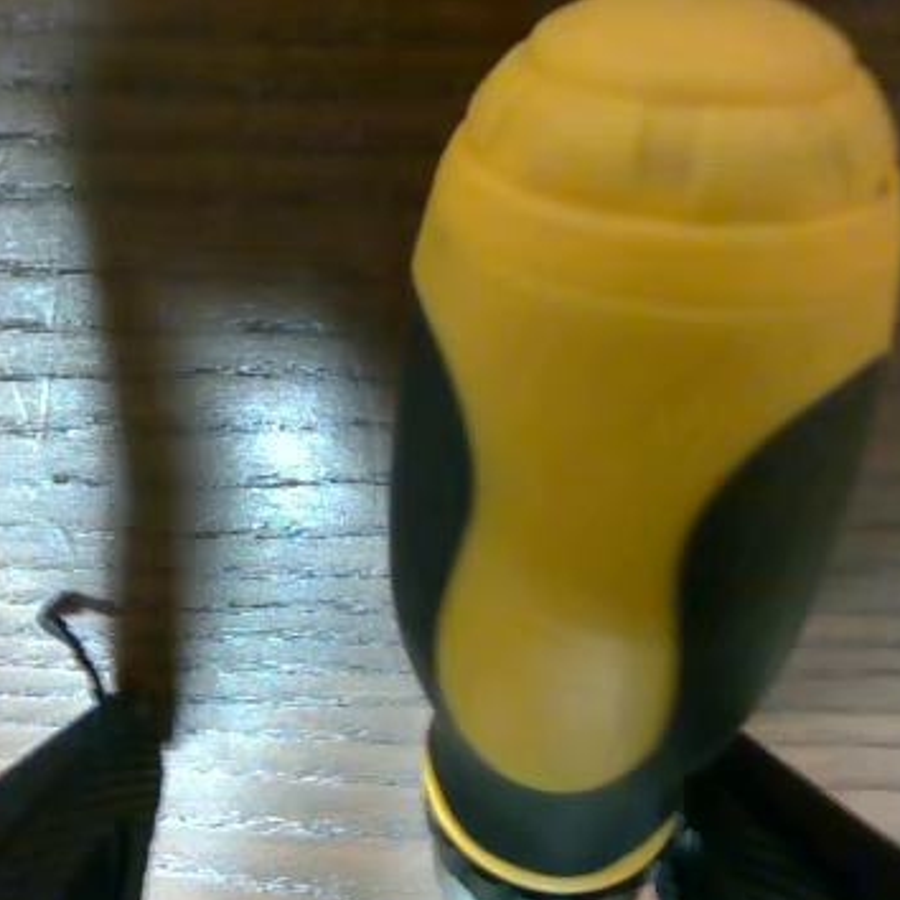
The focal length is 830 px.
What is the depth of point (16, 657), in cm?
9.1
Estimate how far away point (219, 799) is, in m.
0.10
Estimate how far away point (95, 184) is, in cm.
6.2
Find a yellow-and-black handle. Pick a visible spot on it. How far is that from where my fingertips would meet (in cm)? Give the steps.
Where the fingertips would meet: at (390, 754), depth ~ 9.5 cm
Yellow-and-black handle: at (667, 222), depth ~ 5.1 cm
Ahead = object depth - fingertip depth = 5.1 - 9.5 = -4.4 cm
Right of the fingertips ~ 1.7 cm
Down from the fingertips ~ -4.9 cm
Total distance = sqrt(ahead**2 + right**2 + down**2) = sqrt((-4.4)**2 + 1.7**2 + (-4.9)**2) = 6.8 cm
